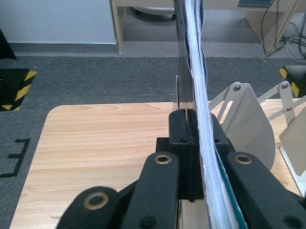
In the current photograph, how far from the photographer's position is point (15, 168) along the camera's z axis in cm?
103.1

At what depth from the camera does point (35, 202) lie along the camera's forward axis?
31.1cm

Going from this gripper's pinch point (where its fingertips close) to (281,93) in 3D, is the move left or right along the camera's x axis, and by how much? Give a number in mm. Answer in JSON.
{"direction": "right", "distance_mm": 158}

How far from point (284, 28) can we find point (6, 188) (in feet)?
6.42

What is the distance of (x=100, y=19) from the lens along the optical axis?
1362mm

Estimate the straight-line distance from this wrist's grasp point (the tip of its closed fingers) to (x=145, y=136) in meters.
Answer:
0.27

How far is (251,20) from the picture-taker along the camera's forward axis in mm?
1781

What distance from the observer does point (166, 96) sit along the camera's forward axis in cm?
129.6

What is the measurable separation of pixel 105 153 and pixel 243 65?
1.44 metres

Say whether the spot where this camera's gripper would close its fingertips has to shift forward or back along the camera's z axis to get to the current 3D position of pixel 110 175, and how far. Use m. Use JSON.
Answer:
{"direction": "forward", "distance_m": 0.223}

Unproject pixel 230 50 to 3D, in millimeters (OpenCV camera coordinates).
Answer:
(608, -502, 1593)

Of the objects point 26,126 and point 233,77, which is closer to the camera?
point 26,126

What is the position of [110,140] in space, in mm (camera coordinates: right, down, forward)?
(-75, 47, 375)

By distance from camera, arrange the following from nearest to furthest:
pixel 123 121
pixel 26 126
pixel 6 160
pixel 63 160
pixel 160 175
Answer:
pixel 160 175, pixel 63 160, pixel 123 121, pixel 6 160, pixel 26 126

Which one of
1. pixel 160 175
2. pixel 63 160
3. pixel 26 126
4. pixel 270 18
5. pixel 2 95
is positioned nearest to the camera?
pixel 160 175

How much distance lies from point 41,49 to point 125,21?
0.72 metres

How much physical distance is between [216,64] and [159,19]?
2.391 ft

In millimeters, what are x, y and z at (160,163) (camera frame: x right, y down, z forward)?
(3, 17, 71)

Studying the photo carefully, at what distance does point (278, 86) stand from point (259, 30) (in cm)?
170.9

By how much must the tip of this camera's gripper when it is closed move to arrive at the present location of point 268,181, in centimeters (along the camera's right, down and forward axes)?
(1.6, 1.3, -5.3)

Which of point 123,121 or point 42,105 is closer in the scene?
point 123,121

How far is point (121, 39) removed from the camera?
1565 mm

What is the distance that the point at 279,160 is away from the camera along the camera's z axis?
0.35 meters

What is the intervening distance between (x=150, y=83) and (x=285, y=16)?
106.2cm

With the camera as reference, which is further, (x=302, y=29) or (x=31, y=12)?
(x=302, y=29)

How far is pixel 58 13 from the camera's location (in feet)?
4.37

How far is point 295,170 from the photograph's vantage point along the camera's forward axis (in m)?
0.32
